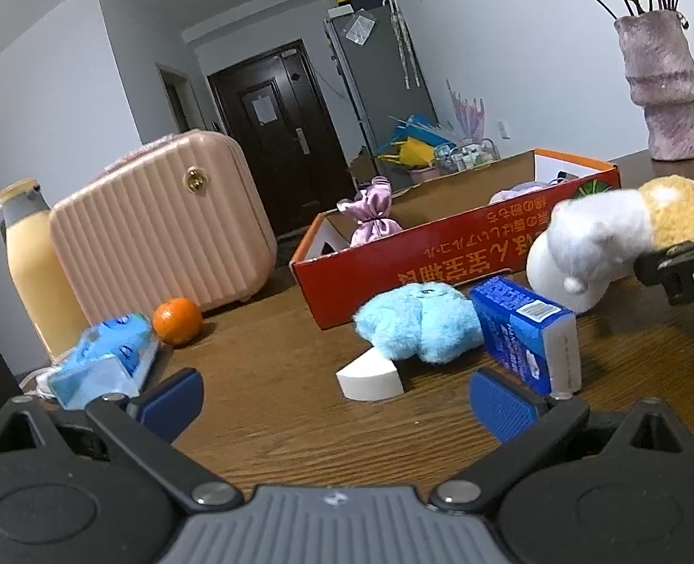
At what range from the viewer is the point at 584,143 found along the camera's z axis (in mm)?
1149

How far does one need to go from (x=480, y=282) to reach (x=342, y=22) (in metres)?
2.952

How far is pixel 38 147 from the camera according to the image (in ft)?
7.754

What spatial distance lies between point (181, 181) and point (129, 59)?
282.4cm

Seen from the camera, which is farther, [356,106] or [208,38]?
[208,38]

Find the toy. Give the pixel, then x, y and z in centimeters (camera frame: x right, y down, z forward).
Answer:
[615,235], at (14.7, -2.4, 19.4)

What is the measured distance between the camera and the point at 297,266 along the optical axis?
0.377 meters

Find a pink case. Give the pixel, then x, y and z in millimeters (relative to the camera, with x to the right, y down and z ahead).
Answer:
(161, 224), at (-241, -74, 505)

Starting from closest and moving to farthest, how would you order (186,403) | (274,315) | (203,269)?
1. (186,403)
2. (274,315)
3. (203,269)

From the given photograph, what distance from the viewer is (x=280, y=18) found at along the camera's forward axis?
4.056 m

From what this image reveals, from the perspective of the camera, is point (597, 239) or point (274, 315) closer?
point (597, 239)

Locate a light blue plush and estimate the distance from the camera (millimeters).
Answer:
(416,322), 277 millimeters

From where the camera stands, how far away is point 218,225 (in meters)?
0.511

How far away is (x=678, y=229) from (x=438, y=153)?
7.457 ft

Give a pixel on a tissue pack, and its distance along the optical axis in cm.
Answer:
(101, 363), 36.6 cm

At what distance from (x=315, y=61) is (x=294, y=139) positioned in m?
0.964

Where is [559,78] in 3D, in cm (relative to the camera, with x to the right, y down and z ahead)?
(70.3, -66.2, 113.4)

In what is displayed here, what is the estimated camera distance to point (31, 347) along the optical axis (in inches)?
113.78

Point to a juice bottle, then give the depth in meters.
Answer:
(37, 276), 0.527 meters

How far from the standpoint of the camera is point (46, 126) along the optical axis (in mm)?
2319

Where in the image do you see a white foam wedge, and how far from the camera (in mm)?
(370,379), 266 mm

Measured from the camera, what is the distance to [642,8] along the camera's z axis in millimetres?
426

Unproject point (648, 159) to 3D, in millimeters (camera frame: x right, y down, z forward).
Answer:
(512, -201, 552)
